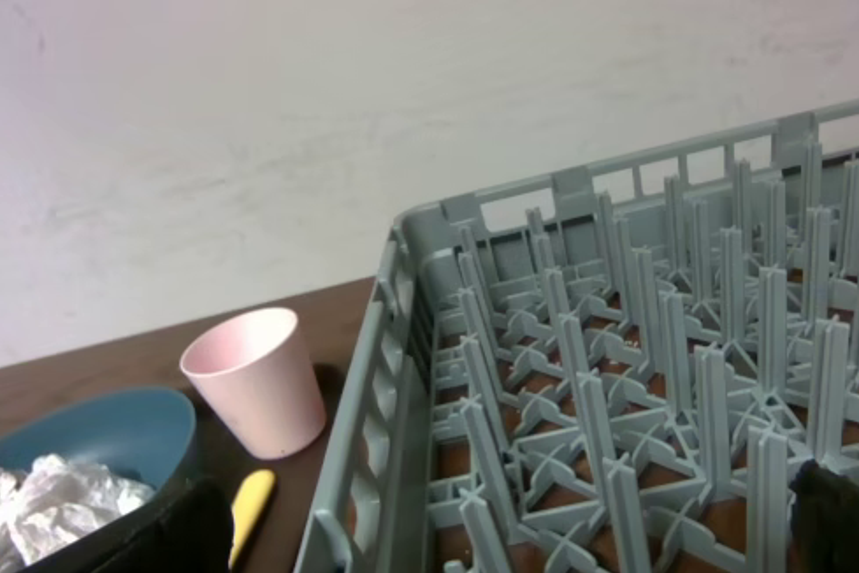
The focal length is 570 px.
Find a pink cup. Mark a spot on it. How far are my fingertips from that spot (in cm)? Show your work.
Where the fingertips would meet: at (498, 523), depth: about 9.5 cm
Pink cup: at (269, 366), depth: about 34.7 cm
Forward = object depth - fingertip depth = 34.7 - 9.5 = 25.2 cm
Right of the fingertips: about -14.0 cm
Down from the fingertips: about -0.3 cm
Distance = sqrt(forward^2 + right^2 + down^2) = sqrt(25.2^2 + (-14.0)^2 + (-0.3)^2) = 28.8 cm
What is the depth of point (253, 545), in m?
0.326
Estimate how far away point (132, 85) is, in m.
0.520
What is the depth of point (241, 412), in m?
0.357
